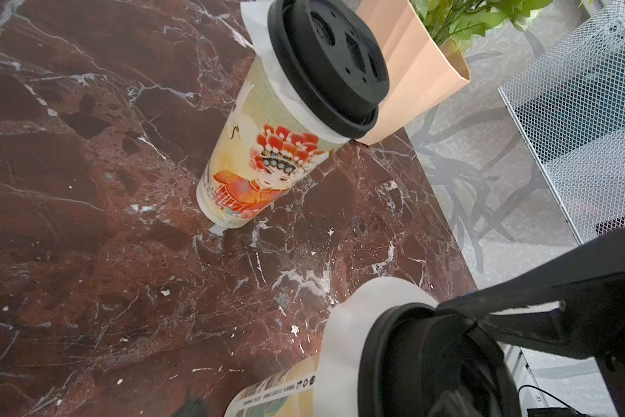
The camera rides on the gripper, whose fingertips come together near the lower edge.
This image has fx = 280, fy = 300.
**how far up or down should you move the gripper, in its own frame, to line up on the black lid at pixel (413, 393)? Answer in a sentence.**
In the wrist camera image, the vertical offset of the black lid at pixel (413, 393) from the gripper's pointing line is 0.5cm up.

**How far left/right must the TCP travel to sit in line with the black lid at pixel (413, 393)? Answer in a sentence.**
The side offset from the fingertips to the black lid at pixel (413, 393) works out to 3.1cm to the right.

